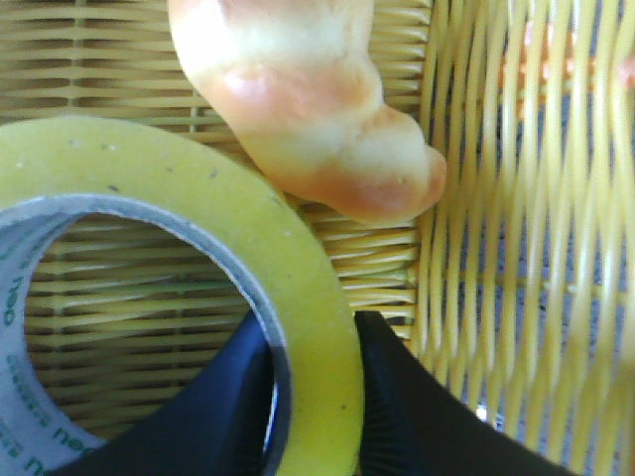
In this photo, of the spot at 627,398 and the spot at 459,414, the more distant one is the spot at 627,398.
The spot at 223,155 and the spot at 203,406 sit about 4.3 cm from each other.
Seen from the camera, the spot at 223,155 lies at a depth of 9.0 cm.
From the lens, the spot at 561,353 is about 11.7 cm away.
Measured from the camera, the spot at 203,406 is 7.3 cm away.
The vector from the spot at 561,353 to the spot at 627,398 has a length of 1.6 cm.
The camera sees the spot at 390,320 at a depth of 15.2 cm.
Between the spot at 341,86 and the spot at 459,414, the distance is 7.2 cm.
